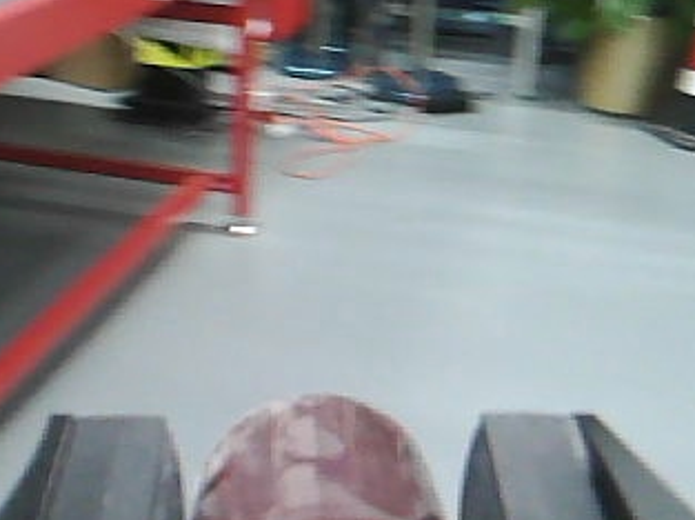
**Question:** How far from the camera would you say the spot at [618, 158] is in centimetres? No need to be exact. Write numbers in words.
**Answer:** three hundred four centimetres

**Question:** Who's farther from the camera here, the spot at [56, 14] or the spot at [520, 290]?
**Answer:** the spot at [520, 290]

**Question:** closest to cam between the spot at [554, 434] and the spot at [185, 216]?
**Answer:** the spot at [554, 434]

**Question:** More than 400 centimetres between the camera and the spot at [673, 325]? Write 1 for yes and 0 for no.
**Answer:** 0

